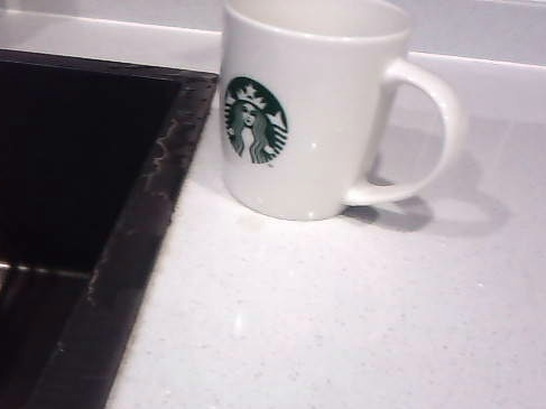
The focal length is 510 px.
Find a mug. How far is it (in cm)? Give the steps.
Pixel: (315, 67)
Edge pixels: (220, 109), (462, 109)
Apparent size = 462 - 220 = 242 px
Actual size: about 10.8 cm
Depth = focal length * actual size / apparent size = 510 * 10.8 / 242 = 22.8 cm
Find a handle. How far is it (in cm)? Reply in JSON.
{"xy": [401, 72], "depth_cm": 21.5}
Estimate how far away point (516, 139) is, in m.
0.35
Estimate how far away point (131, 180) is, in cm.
42.9
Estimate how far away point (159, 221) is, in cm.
24.9
